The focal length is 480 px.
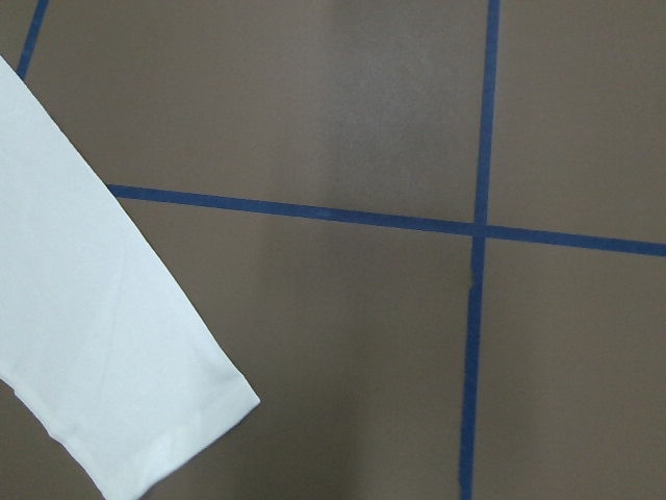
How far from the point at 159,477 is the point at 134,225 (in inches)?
7.40

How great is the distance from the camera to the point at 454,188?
1.236ft

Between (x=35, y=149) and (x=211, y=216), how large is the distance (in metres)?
0.162

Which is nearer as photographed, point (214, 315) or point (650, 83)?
point (214, 315)

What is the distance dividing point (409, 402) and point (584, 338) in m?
0.135

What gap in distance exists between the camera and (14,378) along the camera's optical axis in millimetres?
359

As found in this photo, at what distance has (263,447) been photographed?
342mm

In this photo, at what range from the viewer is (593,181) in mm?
373

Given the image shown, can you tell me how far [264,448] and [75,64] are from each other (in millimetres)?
356

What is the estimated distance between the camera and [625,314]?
0.351 m

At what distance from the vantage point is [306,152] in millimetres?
389

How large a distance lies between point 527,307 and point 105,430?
32.0cm

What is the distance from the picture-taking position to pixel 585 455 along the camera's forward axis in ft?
1.088

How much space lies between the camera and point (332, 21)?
1.358ft

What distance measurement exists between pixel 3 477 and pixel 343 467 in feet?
0.805

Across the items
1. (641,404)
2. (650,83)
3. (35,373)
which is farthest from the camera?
(650,83)

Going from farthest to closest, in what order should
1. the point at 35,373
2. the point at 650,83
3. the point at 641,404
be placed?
the point at 650,83 > the point at 35,373 > the point at 641,404

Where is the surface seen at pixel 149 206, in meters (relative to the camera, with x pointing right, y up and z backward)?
(-0.148, 0.033, -0.385)

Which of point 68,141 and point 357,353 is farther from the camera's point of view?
point 68,141

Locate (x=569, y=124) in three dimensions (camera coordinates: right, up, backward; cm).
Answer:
(18.8, 9.9, -38.4)

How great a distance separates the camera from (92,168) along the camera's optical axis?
0.394 m

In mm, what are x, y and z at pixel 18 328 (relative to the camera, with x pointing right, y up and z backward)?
(-242, -61, -367)
